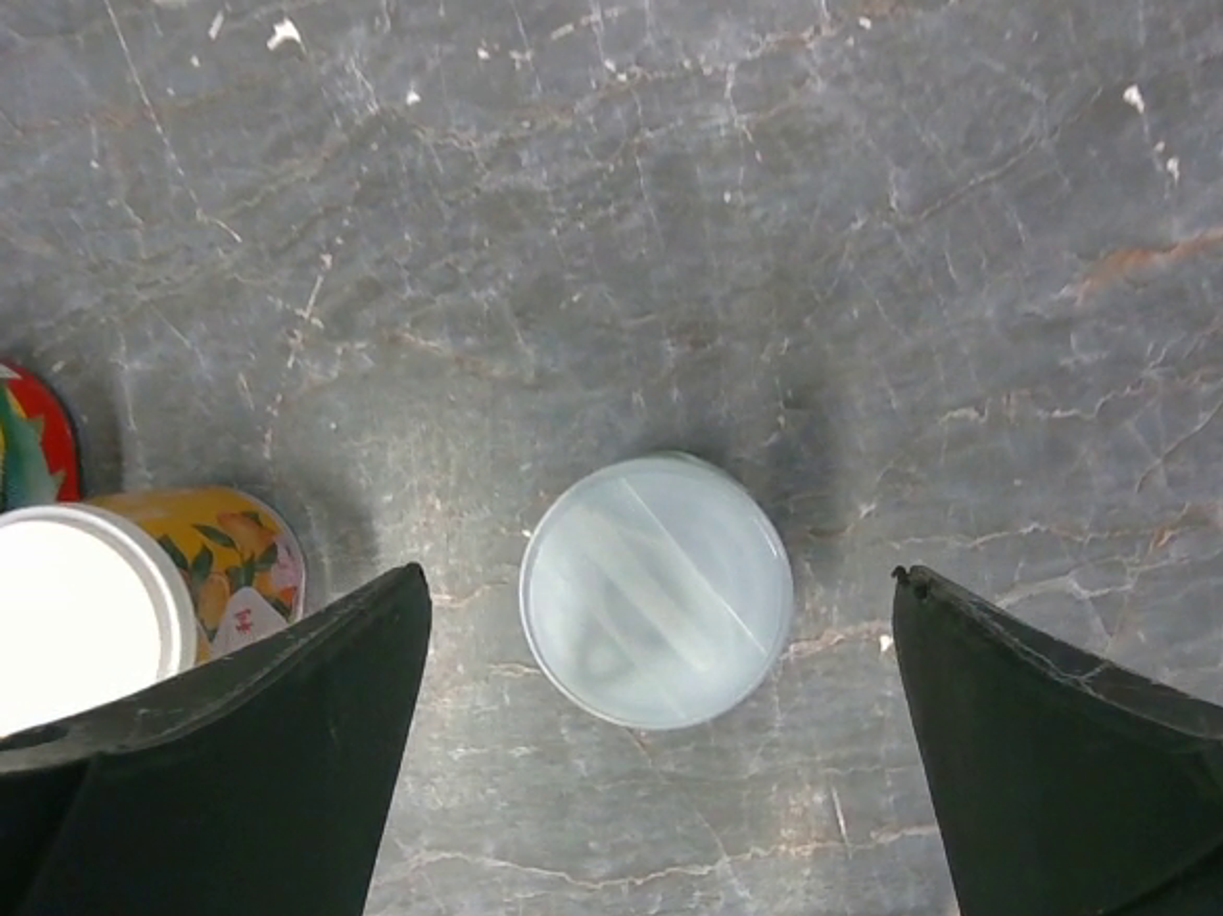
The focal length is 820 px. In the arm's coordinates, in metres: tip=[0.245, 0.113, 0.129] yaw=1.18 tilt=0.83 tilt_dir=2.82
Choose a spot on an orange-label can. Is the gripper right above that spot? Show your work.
Orange-label can: pixel (126, 597)
Going straight down, the gripper lands at: (673, 561)
Error right in the image ≈ -0.138 m
Error up in the image ≈ -0.010 m
Image right, in the arm's axes = (cos(yaw), sin(yaw)) = (cos(1.18), sin(1.18)) = (0.381, 0.925)
Image up, in the arm's axes = (-sin(yaw), cos(yaw)) = (-0.925, 0.381)
Move = error right × image right + error up × image up = -0.138 × (0.381, 0.925) + (-0.010) × (-0.925, 0.381) = (-0.043, -0.131) m
New position = tip + move = (0.245, 0.113) + (-0.043, -0.131) = (0.202, -0.018) m
Length of the move = √((-0.043)² + (-0.131)²) = 0.138 m
Lined up (within 0.02 m)? 0.138 ≥ 0.02, so no
